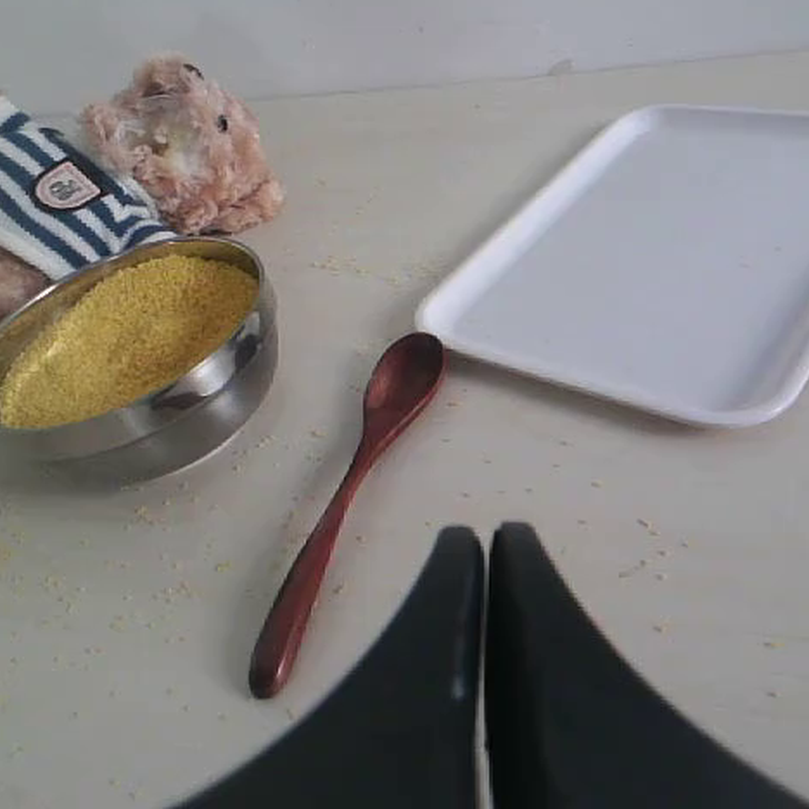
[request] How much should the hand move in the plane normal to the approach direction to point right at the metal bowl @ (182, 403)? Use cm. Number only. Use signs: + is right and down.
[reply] -12.4, 6.9
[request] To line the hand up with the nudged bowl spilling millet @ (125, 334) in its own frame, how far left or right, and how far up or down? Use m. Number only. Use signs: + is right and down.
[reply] -0.177, 0.066
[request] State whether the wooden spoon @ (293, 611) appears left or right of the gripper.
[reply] left
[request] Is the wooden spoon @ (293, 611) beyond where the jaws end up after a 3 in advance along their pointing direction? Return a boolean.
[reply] True
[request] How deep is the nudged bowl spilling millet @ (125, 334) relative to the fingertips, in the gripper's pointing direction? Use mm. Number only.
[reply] 303
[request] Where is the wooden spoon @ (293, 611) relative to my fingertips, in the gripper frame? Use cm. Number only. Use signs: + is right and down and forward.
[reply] -7.0, 12.6, 16.2
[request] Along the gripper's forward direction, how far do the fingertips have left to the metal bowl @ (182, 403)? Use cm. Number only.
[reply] 22.4
